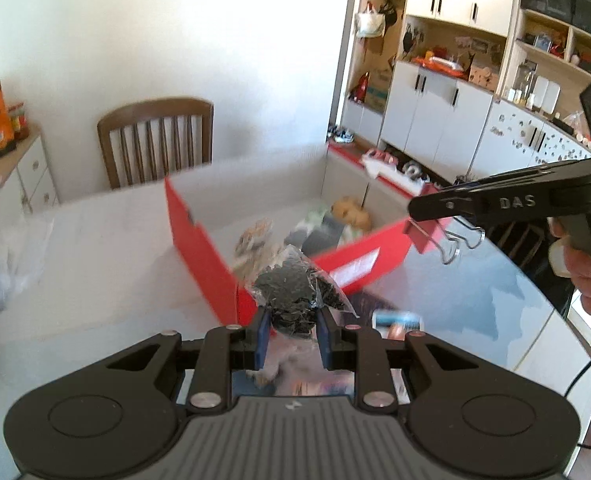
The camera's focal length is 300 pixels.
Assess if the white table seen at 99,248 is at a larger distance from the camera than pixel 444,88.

no

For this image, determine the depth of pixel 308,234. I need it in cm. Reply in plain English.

The z-distance from the camera to pixel 308,234 is 39.4 cm.

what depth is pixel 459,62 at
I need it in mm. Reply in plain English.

Along the camera's viewing axis, pixel 459,62 is 1906 mm out.

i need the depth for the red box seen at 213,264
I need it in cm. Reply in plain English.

From where the picture was taken, the red box seen at 213,264 is about 26.5 cm away.

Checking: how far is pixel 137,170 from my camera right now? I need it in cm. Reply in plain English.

The distance between the lens and pixel 137,170 is 104.4 cm.

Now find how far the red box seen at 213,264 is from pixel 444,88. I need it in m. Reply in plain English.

distance from pixel 444,88 to the red box seen at 213,264 is roughly 2.347 m

